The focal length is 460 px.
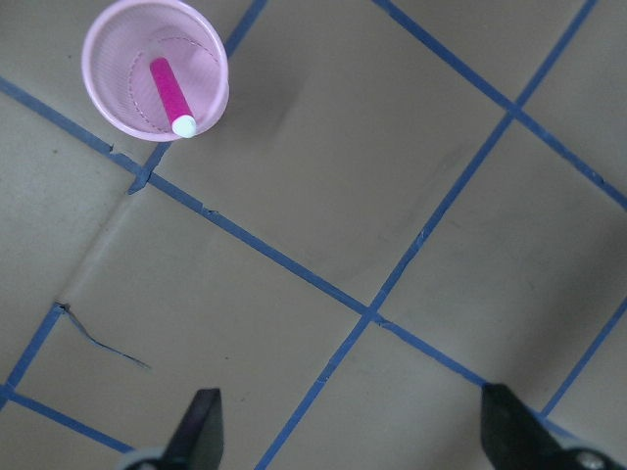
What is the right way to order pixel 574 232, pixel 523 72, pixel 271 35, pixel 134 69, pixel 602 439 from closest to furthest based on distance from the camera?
pixel 134 69 → pixel 271 35 → pixel 523 72 → pixel 574 232 → pixel 602 439

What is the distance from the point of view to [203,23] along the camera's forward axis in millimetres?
290

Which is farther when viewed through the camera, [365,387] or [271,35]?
[365,387]

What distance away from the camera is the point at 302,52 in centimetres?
39.5

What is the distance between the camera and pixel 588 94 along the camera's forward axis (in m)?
0.439

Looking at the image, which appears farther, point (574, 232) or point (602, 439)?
point (602, 439)

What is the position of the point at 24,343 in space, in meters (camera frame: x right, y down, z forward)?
(-0.263, 0.098, 0.409)

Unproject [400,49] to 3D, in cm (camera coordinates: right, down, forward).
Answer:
(7.5, -16.5, 40.6)

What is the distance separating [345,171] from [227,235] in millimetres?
123

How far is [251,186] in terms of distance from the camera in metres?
0.411

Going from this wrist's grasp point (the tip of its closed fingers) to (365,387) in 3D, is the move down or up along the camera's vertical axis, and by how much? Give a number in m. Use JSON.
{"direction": "down", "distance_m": 0.098}

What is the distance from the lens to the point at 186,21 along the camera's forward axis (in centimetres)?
30.2

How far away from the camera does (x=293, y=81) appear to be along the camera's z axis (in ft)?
1.307

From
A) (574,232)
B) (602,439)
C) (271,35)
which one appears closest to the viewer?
(271,35)

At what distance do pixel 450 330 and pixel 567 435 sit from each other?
20.1 centimetres

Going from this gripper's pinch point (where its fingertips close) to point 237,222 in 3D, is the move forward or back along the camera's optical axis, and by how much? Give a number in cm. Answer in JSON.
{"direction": "forward", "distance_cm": 25.5}

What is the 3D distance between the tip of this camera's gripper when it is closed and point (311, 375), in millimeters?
306

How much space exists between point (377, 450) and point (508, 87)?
0.388m

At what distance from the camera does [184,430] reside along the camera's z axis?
0.394ft

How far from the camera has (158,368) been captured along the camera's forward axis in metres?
0.431

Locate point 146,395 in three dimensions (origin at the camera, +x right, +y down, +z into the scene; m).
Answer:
(-0.161, 0.153, 0.434)

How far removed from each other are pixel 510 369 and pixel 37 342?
0.468m

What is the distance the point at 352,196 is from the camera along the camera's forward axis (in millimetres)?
425

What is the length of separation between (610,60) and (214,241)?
415 mm

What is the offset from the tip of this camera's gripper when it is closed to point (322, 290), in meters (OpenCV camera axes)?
(-0.005, -0.004, 0.279)

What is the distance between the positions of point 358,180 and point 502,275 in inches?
7.08

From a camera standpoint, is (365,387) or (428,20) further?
(365,387)
